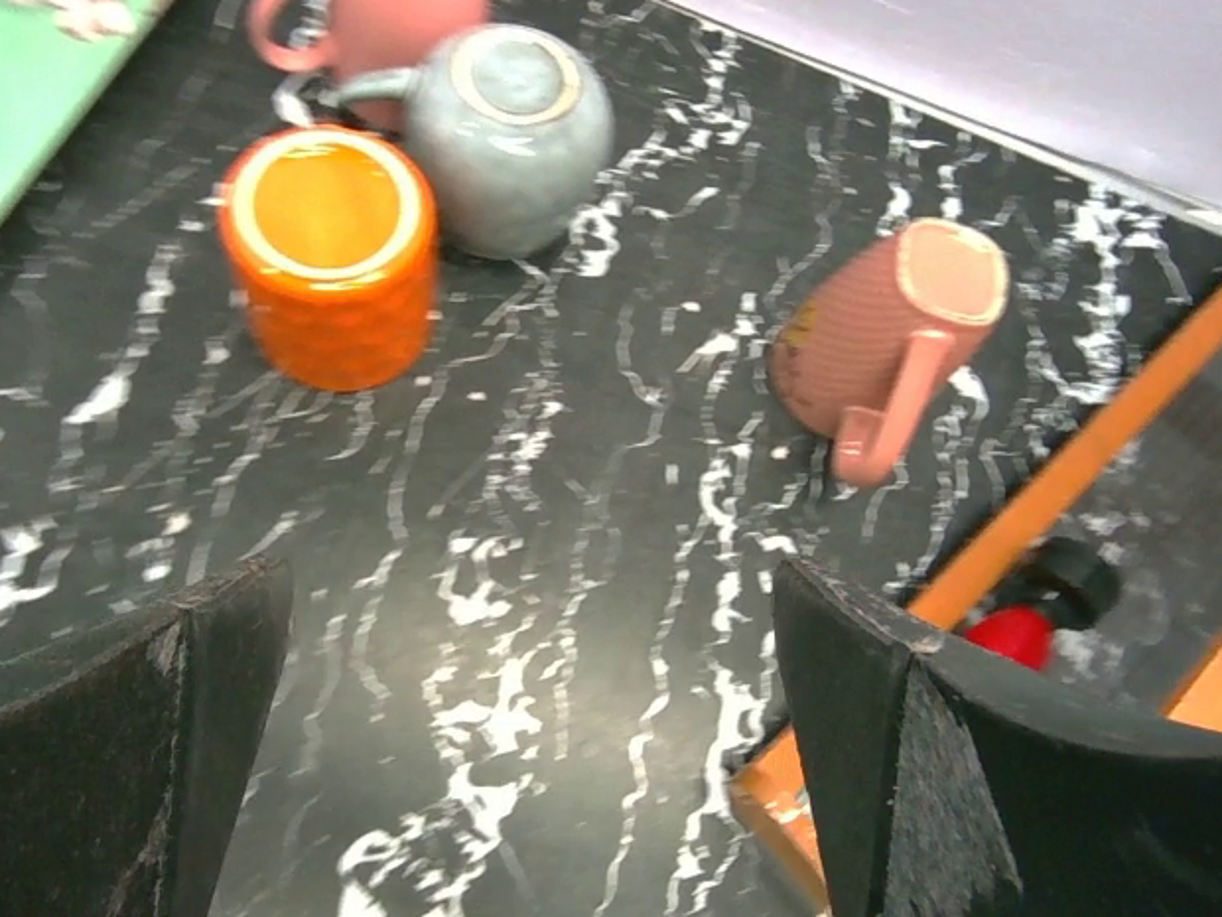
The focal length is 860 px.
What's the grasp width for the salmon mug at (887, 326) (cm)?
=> Around 7.3 centimeters.
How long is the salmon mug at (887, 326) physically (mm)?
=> Around 117 millimeters.
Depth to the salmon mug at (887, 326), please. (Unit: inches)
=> Around 14.4 inches.
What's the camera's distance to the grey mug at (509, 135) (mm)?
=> Around 367 millimeters.
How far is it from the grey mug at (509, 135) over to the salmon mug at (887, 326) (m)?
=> Around 0.182 meters.
